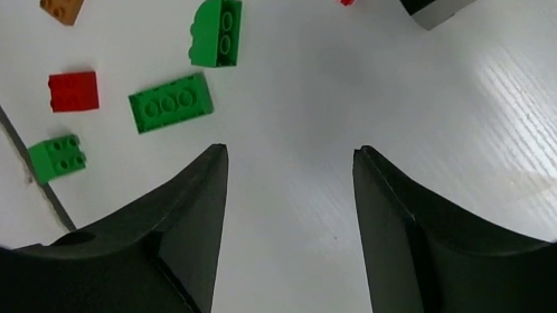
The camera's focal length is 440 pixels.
Numbering the items starting from the image's right edge, which gets number 1, the red lego at <74, 91> or the green brick at <216, 24>?

the green brick

In pixel coordinates, is x of the red lego at <74, 91> minus x of the green brick at <216, 24> negative or positive?

negative

